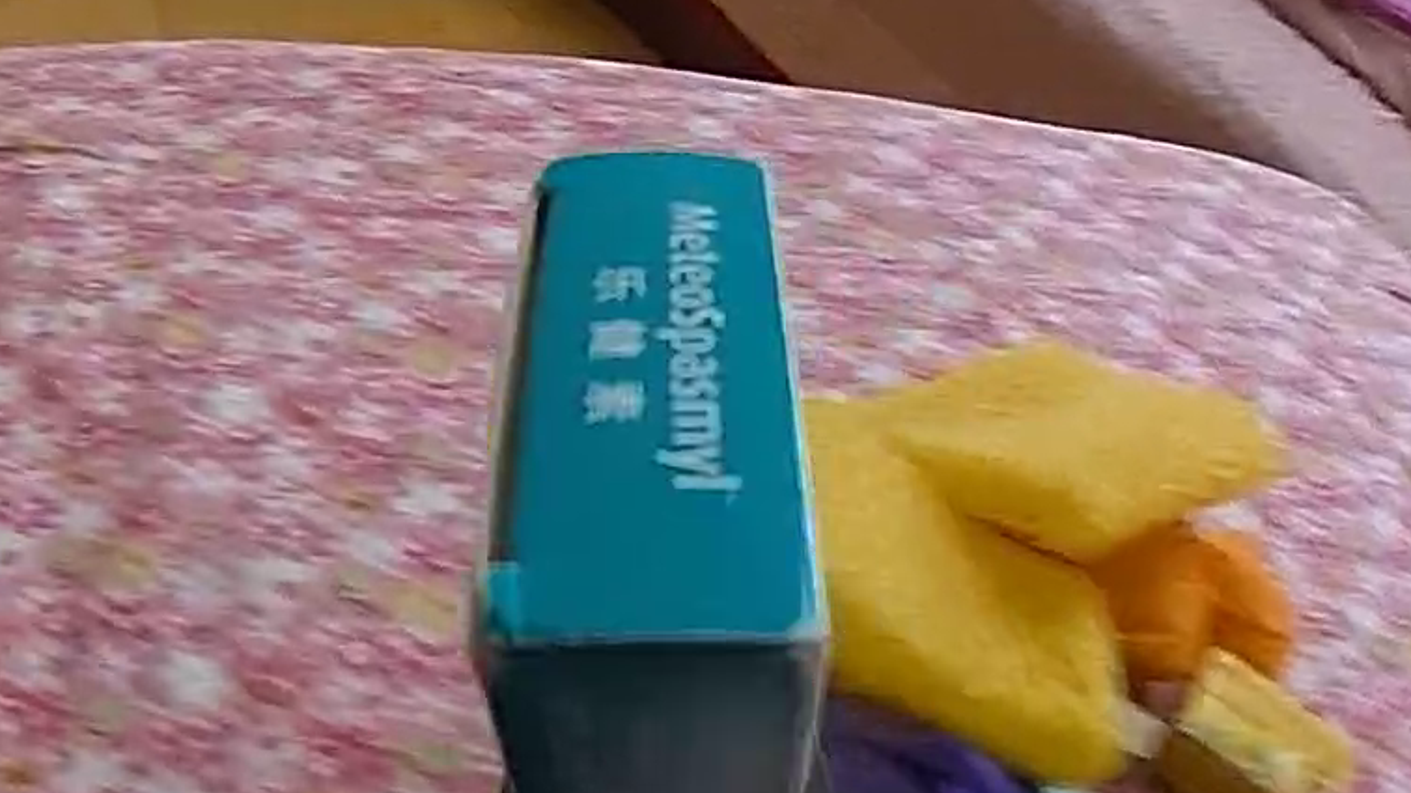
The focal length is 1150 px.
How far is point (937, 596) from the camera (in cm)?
18.1
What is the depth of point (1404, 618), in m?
0.260
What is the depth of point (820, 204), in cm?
32.7
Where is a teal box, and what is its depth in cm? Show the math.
Pixel: (650, 586)
Endpoints: (478, 607), (824, 607)
Size in the image = 824 - 478 = 346 px
Real size ≈ 1.8 cm
Distance from the camera = focal length · real size / size in the image = 1150 · 1.8 / 346 = 6.0 cm
